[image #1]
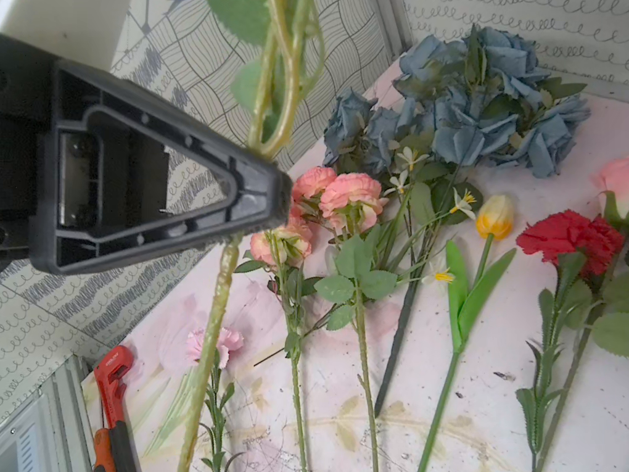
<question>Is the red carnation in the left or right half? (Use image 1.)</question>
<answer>Right.</answer>
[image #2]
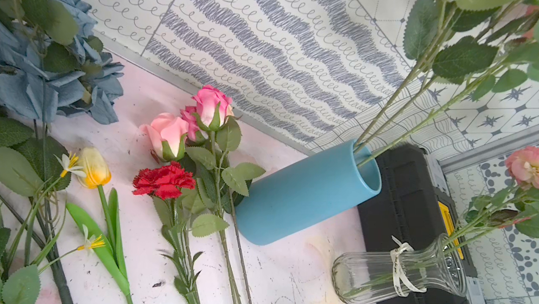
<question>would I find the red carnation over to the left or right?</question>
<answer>Left.</answer>
